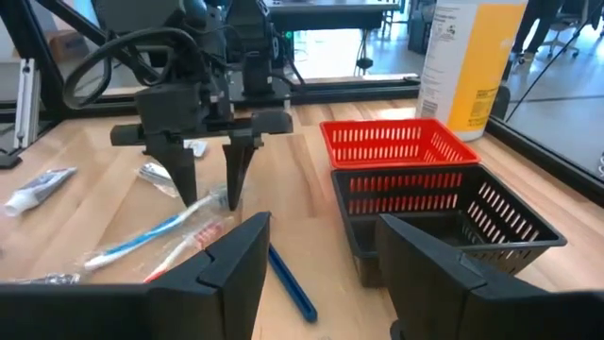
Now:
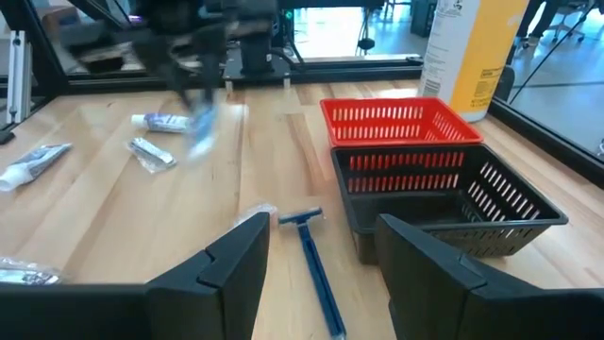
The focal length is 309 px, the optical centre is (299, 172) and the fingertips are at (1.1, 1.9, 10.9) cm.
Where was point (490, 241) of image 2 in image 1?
[490, 262]
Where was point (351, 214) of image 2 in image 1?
[352, 236]
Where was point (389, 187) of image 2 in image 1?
[389, 208]
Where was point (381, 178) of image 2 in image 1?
[381, 199]
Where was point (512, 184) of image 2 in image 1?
[511, 205]
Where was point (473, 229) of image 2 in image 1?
[474, 251]
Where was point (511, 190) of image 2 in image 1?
[509, 210]
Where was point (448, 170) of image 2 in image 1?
[447, 190]
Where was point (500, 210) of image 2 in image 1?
[500, 230]
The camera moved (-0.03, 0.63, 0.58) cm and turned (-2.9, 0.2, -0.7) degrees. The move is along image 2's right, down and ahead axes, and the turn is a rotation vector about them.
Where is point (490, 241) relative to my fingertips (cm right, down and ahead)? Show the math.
In image 1: (490, 262)
Lens distortion: small
Corrected for the turn = (490, 262) rotated by (2.9, -0.2, 0.7) degrees = (485, 247)
Disparity in y = 247 - 241 = 6 px, too small to triangulate
Estimated depth ~ 22.3 cm
Right of the camera = (x - centre x) * depth / focal length = (490 - 299) * 22.3 / 309 = 13.8 cm
Down from the camera = (y - centre y) * depth / focal length = (241 - 172) * 22.3 / 309 = 5.0 cm
Offset = (right, down, depth) - fingertips = (13.8, 5.0, 22.3) - (1.1, 1.9, 10.9) = (12.7, 3.1, 11.4) cm
Is that point where the fingertips would close? no
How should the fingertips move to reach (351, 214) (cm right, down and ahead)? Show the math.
In image 1: (352, 236)
Lens distortion: small
Corrected for the turn = (352, 236) rotated by (2.9, -0.2, 0.7) degrees = (350, 220)
Disparity in y = 220 - 214 = 6 px, too small to triangulate
Estimated depth ~ 22.1 cm
Right of the camera = (x - centre x) * depth / focal length = (351 - 299) * 22.1 / 309 = 3.7 cm
Down from the camera = (y - centre y) * depth / focal length = (214 - 172) * 22.1 / 309 = 3.0 cm
Offset = (right, down, depth) - fingertips = (3.7, 3.0, 22.1) - (1.1, 1.9, 10.9) = (2.6, 1.1, 11.2) cm
Is that point where the fingertips would close? no
